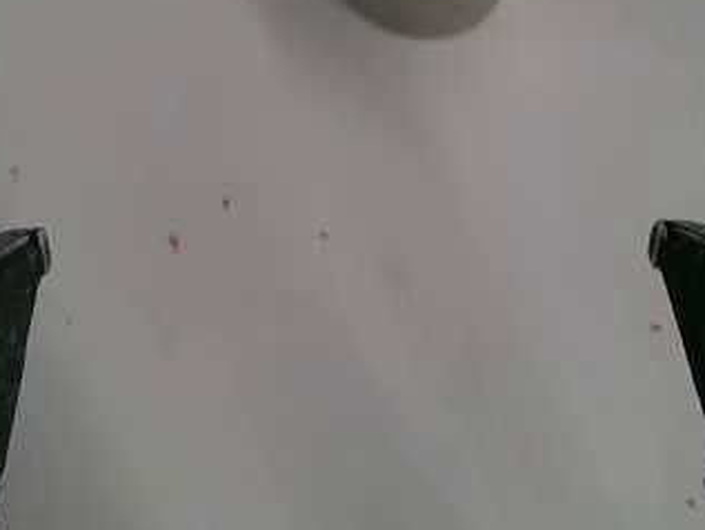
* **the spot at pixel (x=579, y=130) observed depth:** 22.7 centimeters.
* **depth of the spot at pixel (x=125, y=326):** 20.0 centimeters.
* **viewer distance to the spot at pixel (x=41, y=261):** 10.2 centimeters.
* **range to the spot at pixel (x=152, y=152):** 21.6 centimeters.
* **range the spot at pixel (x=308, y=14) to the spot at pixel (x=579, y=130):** 7.8 centimeters.
